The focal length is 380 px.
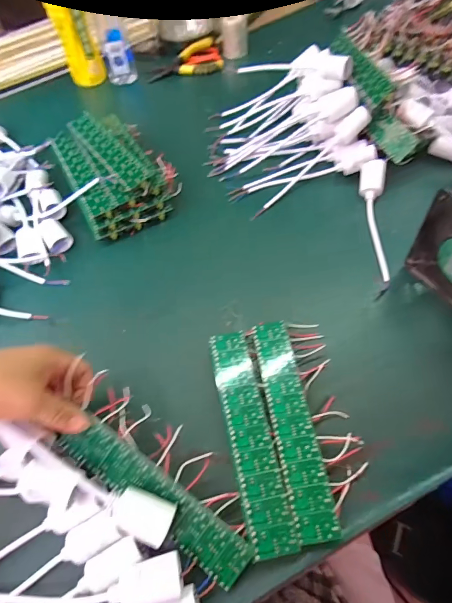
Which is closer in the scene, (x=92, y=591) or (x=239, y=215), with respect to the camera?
(x=92, y=591)

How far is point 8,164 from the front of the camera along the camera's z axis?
22.90 inches

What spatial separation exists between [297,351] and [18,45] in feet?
3.076

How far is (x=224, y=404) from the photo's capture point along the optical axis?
36.3 centimetres

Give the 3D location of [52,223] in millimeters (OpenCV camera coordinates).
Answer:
(-242, -109, 524)

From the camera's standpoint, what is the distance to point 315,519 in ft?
1.011

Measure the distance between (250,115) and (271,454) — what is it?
1.839ft

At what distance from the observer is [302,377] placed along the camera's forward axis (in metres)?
0.377

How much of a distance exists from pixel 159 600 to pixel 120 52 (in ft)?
2.752

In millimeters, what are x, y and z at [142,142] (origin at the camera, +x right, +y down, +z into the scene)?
(-189, -362, 857)

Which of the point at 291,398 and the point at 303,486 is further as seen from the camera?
the point at 291,398

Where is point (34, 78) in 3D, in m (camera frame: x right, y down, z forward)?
(-0.395, -0.461, 0.778)

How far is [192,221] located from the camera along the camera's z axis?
0.530 meters

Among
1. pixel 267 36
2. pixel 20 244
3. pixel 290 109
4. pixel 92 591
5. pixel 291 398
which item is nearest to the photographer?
pixel 92 591

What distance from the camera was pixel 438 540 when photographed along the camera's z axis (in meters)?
0.910

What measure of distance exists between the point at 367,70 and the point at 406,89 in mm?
66

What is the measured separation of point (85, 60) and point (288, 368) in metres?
0.732

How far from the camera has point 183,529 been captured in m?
0.307

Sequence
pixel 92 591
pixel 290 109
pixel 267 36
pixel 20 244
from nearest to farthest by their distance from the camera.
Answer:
pixel 92 591 < pixel 20 244 < pixel 290 109 < pixel 267 36

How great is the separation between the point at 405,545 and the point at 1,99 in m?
1.353

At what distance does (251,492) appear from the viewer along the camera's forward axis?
0.319 m

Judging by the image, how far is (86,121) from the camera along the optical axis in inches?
22.73

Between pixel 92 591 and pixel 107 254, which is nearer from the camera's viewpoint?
pixel 92 591
